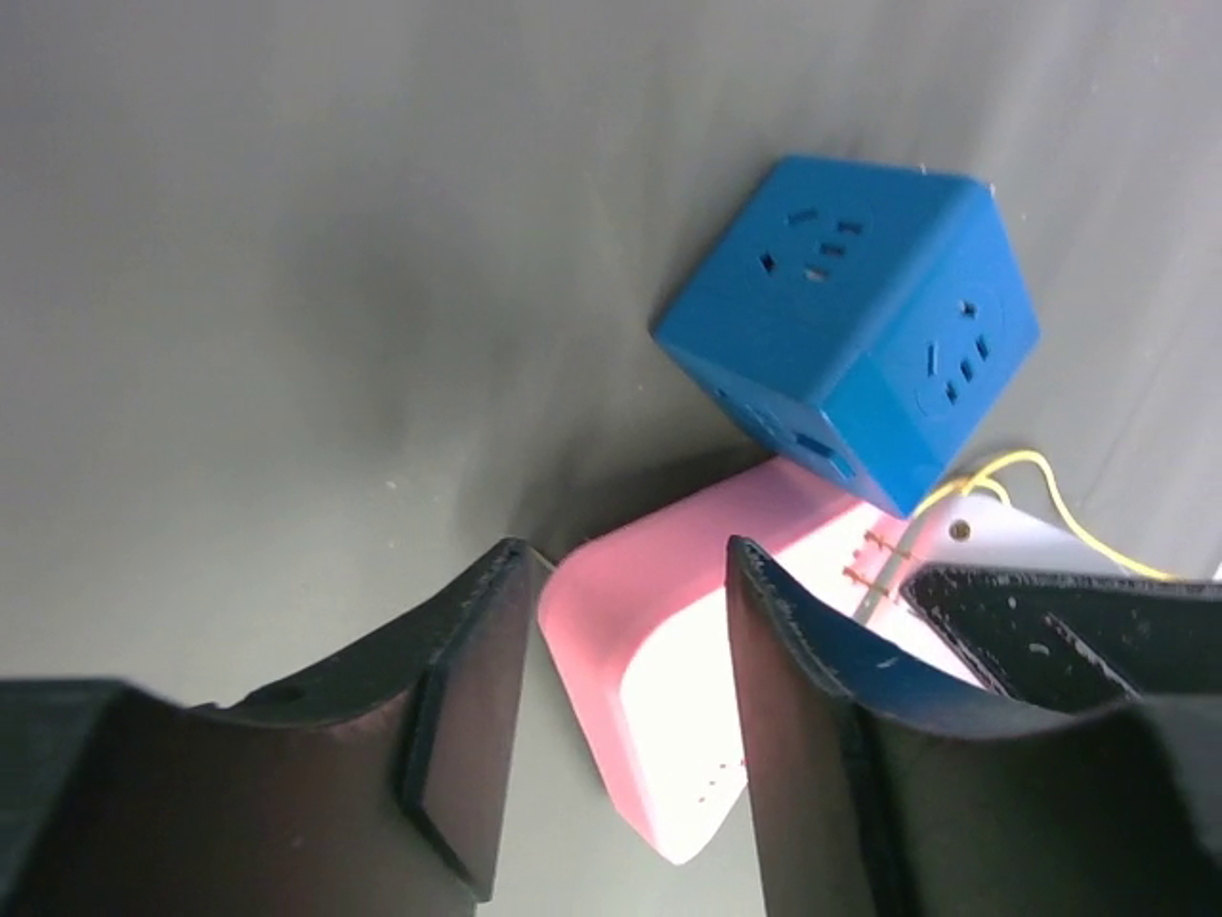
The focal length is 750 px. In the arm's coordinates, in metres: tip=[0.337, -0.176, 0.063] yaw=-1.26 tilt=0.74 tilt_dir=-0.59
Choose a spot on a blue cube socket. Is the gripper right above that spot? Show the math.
Blue cube socket: at (854, 319)
Going straight down, the gripper lands at: (517, 474)
Error right in the picture ≈ 0.050 m
Error up in the picture ≈ 0.043 m
Picture right, in the arm's axes = (cos(yaw), sin(yaw)) = (cos(-1.26), sin(-1.26)) = (0.306, -0.952)
Picture up, in the arm's axes = (-sin(yaw), cos(yaw)) = (0.952, 0.306)
Move = error right × picture right + error up × picture up = 0.050 × (0.306, -0.952) + 0.043 × (0.952, 0.306) = (0.056, -0.034) m
Goal = tip + move = (0.337, -0.176) + (0.056, -0.034) = (0.393, -0.210) m
Distance to move = √(0.056² + (-0.034)²) = 0.066 m
Lined up (within 0.02 m)? 0.066 ≥ 0.02, so no
